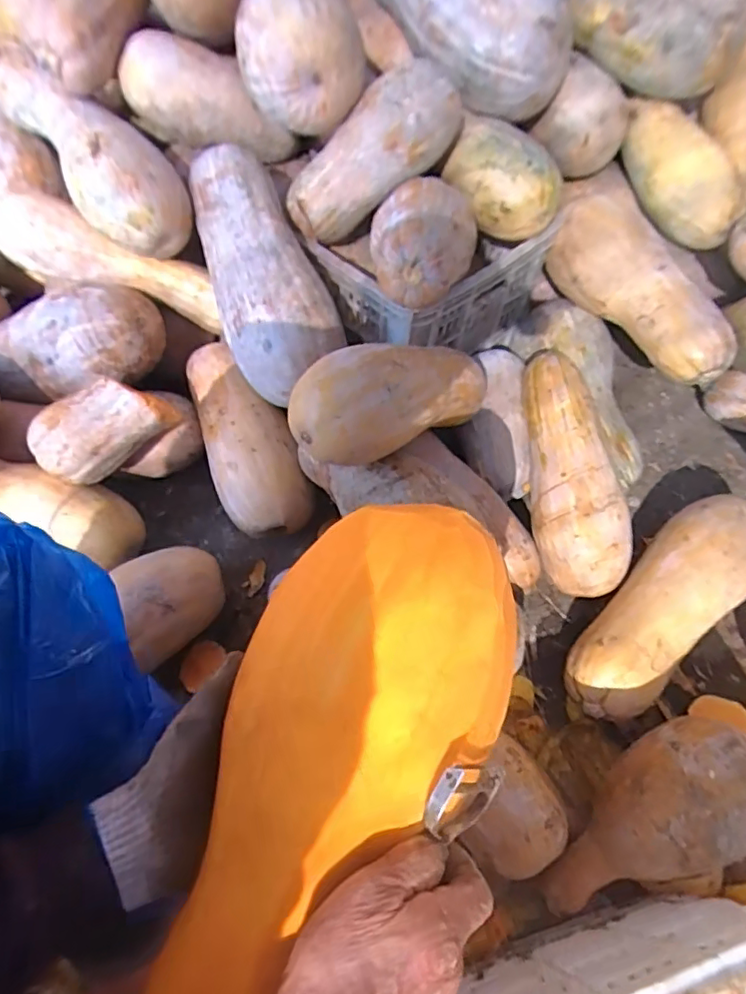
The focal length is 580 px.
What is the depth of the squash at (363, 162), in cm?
79.3
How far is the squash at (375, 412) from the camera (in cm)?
72.2
